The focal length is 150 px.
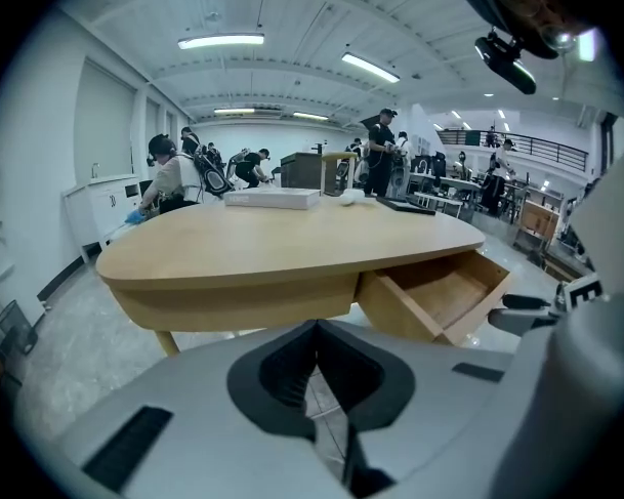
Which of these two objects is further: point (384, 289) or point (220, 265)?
point (384, 289)

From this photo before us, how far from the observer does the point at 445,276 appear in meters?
0.302

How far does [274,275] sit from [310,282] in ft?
0.222

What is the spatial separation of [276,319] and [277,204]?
0.924 ft

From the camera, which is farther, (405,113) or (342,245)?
(405,113)

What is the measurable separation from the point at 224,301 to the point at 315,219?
0.696ft

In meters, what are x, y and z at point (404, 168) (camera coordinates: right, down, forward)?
(1.893, -1.661, 2.662)

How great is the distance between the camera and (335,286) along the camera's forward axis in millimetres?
216

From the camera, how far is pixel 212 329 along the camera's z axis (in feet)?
0.638

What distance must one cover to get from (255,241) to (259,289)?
2.58 inches

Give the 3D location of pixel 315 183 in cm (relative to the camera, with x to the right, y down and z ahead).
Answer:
(3.0, -67.4, 150.8)

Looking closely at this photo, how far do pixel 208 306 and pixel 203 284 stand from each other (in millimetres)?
70

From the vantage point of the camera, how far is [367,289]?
218 mm

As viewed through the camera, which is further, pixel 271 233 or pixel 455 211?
pixel 455 211

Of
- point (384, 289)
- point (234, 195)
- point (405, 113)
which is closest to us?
point (384, 289)

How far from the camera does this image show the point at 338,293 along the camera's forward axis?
0.733 ft

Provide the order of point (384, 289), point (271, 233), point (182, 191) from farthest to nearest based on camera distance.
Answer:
point (182, 191) → point (271, 233) → point (384, 289)

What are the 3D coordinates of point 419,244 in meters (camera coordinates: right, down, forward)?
(0.167, -0.007, 0.211)

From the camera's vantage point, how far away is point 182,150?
203.9 centimetres

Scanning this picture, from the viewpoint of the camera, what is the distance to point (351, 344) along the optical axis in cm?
7.2

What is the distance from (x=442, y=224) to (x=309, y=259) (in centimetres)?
38.6

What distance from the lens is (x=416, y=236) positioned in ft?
0.798

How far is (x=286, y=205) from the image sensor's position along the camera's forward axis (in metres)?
0.381
